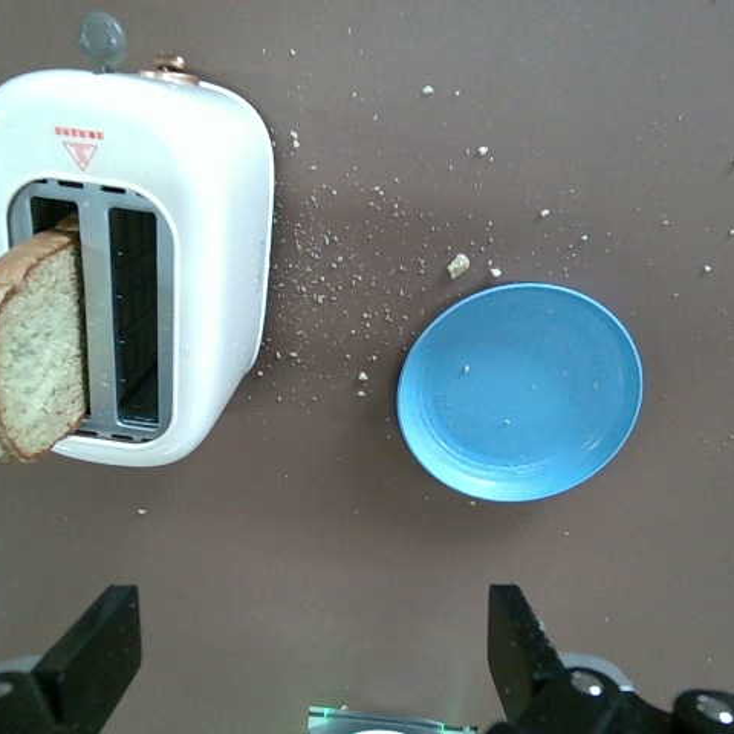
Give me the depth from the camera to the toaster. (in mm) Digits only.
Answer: 309
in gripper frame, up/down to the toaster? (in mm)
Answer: 123 up
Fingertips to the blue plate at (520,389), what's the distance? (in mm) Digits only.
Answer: 371
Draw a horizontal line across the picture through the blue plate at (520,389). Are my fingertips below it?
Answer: yes
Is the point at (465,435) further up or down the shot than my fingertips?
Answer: up
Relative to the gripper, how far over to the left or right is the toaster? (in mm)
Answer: 68 to the left
